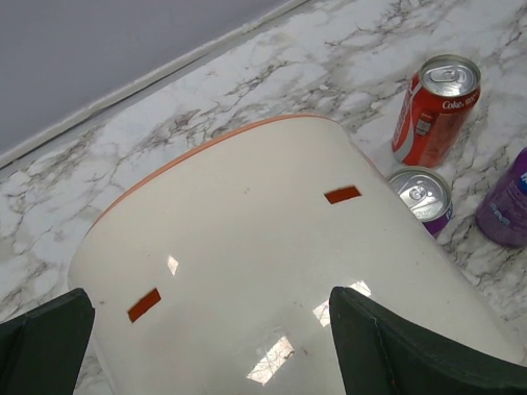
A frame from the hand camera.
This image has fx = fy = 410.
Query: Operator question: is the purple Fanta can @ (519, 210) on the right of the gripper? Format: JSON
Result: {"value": true}
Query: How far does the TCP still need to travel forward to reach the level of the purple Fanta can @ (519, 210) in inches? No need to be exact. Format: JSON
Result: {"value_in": 7}
